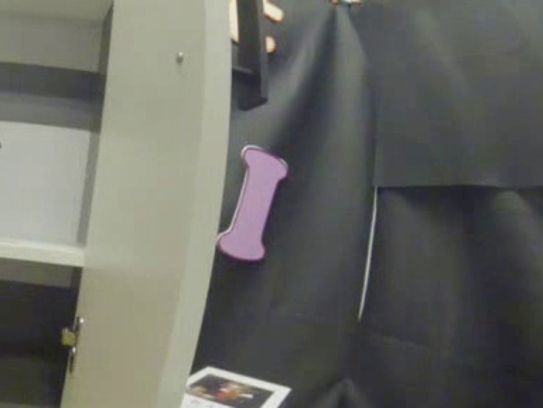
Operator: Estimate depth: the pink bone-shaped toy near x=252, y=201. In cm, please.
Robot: 110.5
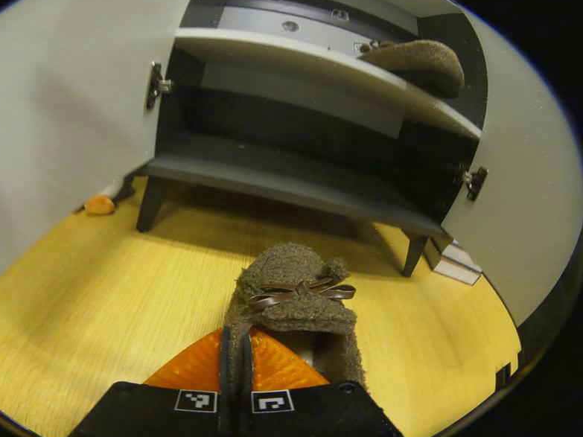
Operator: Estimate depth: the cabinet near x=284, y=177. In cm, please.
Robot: 34.1
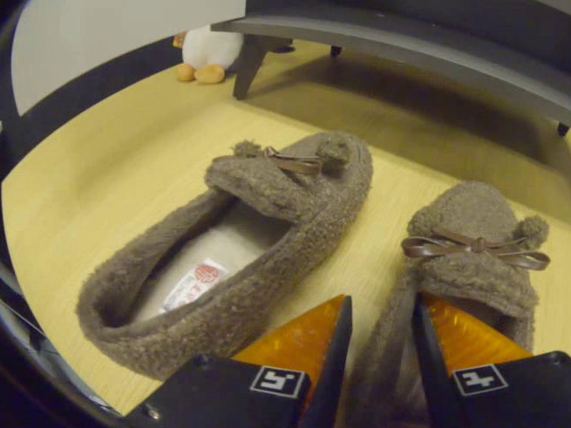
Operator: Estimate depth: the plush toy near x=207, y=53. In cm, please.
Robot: 37.7
